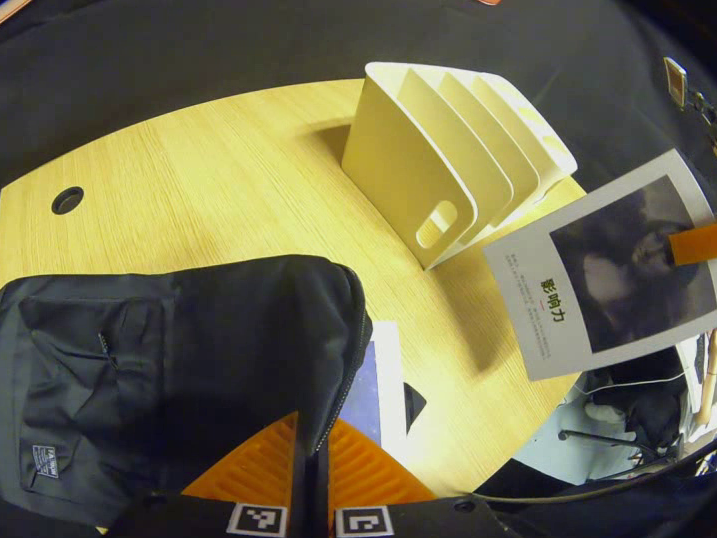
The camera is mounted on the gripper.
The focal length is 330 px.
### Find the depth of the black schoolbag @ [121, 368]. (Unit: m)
Roughly 0.213 m.

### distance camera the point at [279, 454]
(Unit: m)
I'd say 0.094 m.

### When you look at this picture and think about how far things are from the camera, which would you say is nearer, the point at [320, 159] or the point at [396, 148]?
The point at [396, 148] is nearer.

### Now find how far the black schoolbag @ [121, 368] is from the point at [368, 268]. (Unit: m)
The distance is about 0.297 m.

